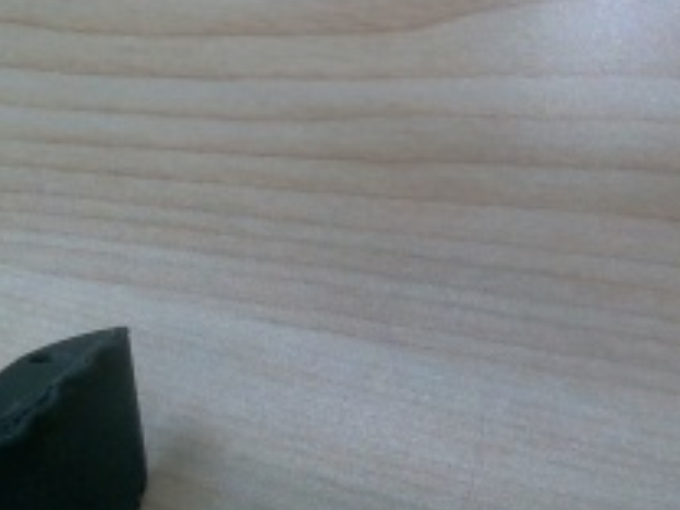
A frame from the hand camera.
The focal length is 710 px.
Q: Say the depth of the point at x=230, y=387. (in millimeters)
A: 104 mm
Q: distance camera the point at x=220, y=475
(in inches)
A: 3.8 in
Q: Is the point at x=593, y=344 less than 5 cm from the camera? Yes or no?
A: no
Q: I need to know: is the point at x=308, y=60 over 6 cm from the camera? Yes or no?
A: yes
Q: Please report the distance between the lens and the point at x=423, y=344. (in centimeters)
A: 10.4 cm
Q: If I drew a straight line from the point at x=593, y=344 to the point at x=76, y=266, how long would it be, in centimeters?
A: 8.1 cm
